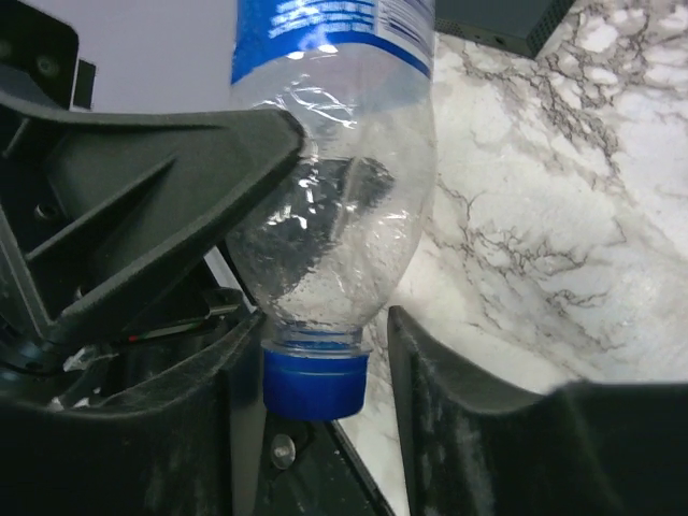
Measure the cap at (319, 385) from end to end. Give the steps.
Actual span ≈ 2.8 cm
Opposite edges: (264, 383), (365, 388)
Apparent span = sqrt((365 - 264)^2 + (388 - 383)^2) = 101 px
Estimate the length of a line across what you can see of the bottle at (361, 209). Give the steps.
Actual span ≈ 4.7 cm
Opposite edges: (256, 207), (427, 211)
Apparent span = sqrt((427 - 256)^2 + (211 - 207)^2) = 171 px
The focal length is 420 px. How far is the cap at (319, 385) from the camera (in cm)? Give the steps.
Distance from the camera = focal length * actual span / apparent span = 420 * 2.8 / 101 = 11.6 cm
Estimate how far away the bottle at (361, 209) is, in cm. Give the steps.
Distance from the camera = focal length * actual span / apparent span = 420 * 4.7 / 171 = 11.5 cm
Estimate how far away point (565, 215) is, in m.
0.288
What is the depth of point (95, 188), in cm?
11.9
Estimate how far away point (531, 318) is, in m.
0.286
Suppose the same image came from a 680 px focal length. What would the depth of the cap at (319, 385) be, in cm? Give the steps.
Distance from the camera = focal length * actual span / apparent span = 680 * 2.8 / 101 = 18.9 cm
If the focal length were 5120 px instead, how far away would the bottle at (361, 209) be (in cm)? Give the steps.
Distance from the camera = focal length * actual span / apparent span = 5120 * 4.7 / 171 = 140.7 cm
